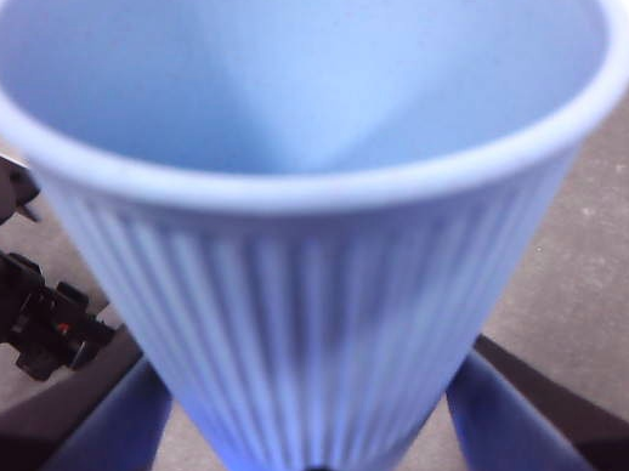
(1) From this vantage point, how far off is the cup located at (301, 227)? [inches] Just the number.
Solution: 1.9
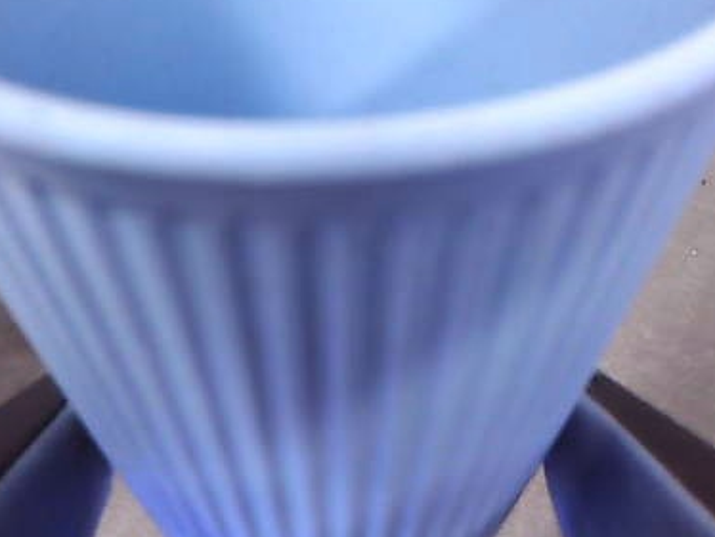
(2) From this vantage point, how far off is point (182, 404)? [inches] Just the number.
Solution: 2.7
